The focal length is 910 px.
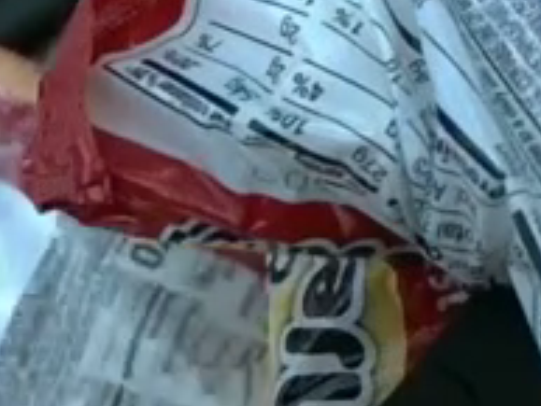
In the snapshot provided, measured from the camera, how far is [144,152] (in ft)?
0.343

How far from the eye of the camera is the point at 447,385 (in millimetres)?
70

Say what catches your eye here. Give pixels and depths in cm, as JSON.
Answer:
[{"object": "noodle packet", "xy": [483, 85], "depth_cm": 8.0}]

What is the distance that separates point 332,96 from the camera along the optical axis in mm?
90

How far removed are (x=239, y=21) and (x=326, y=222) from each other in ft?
0.076

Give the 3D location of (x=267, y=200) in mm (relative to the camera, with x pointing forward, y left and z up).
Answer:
(100, 0, 0)

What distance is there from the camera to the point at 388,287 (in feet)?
0.335

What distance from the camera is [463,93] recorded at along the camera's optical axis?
81 mm

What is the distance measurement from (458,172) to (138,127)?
3.8cm

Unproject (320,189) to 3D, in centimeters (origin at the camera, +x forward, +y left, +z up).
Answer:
(9.6, -0.5, 0.1)

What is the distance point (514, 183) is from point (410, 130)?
13 millimetres

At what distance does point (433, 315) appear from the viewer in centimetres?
10.0

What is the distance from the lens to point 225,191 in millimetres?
102

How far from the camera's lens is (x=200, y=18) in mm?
97
